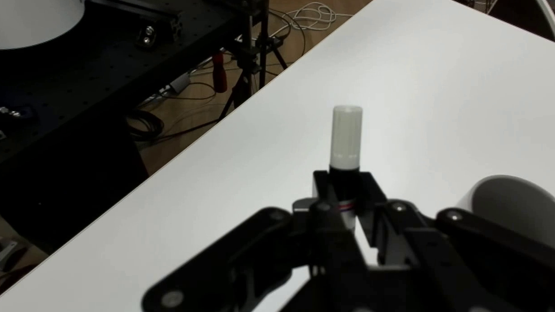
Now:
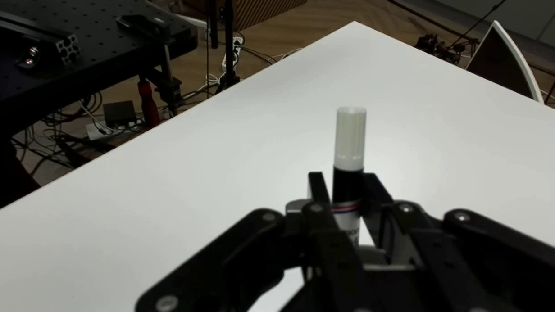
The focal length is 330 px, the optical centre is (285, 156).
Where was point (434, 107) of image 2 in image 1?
[487, 61]
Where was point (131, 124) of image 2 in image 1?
[161, 89]
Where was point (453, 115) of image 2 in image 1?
[506, 68]
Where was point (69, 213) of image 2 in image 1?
[215, 168]
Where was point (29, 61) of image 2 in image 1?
[146, 39]
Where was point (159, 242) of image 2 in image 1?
[292, 187]
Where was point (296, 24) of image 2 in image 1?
out of view
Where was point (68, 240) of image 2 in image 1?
[223, 189]
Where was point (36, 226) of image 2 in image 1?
[194, 179]
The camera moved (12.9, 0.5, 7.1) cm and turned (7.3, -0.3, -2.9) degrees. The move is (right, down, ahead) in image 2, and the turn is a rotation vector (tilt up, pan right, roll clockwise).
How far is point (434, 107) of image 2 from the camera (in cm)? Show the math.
Same point in image 1: (487, 61)
Lens distortion: small
Without the rotation = (487, 61) rotated by (-7.3, 0.3, 2.9) degrees = (488, 115)
Disparity in x = 488 - 434 = 54 px
Pixels from centre = 488 - 285 = 203 px
Depth = (focal length * move right - pixels from centre * move ahead) / disparity = (330 * 12.9 - 203 * 7.1) / 54 = (4257 - 1441.3) / 54 = 2815.7 / 54 = 52.1 cm
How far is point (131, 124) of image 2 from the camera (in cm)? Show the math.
Same point in image 1: (161, 89)
Lens distortion: small
Without the rotation = (161, 89) rotated by (-7.3, 0.3, 2.9) degrees = (168, 126)
Disparity in x = 168 - 131 = 37 px
Pixels from centre = 168 - 285 = -117 px
Depth = (focal length * move right - pixels from centre * move ahead) / disparity = (330 * 12.9 - (-117) * 7.1) / 37 = (4257 - (-830.7)) / 37 = 5087.7 / 37 = 137.5 cm
